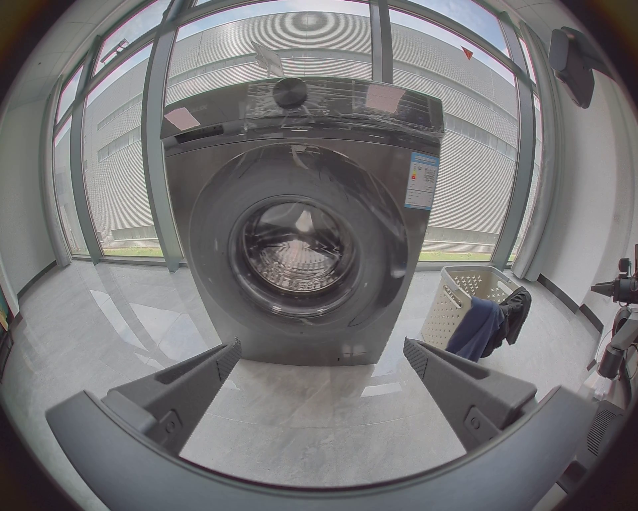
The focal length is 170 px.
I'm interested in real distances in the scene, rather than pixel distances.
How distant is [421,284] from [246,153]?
124.2 cm

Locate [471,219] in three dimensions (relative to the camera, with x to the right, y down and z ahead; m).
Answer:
(1.285, -0.298, 1.143)

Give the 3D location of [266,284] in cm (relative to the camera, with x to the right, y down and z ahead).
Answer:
(-14.4, 8.3, 47.0)

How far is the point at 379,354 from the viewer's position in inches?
21.86

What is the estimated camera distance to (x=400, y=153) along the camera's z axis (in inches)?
10.65

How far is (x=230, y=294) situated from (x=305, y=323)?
0.221m

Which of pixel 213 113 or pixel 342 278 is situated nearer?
pixel 213 113

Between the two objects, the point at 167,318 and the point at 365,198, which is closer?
the point at 365,198

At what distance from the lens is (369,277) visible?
1.314ft

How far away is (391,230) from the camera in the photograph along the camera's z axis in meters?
0.345

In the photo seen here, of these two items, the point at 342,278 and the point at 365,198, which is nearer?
the point at 365,198

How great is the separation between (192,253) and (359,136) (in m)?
0.428

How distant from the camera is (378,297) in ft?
1.398

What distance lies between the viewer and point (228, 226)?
0.347 m

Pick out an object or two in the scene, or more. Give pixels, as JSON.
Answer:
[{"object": "machine", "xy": [298, 220]}]

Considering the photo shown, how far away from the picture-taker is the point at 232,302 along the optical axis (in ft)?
1.448

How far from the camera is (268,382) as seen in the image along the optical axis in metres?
0.527

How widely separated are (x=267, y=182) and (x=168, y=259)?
1.307 meters
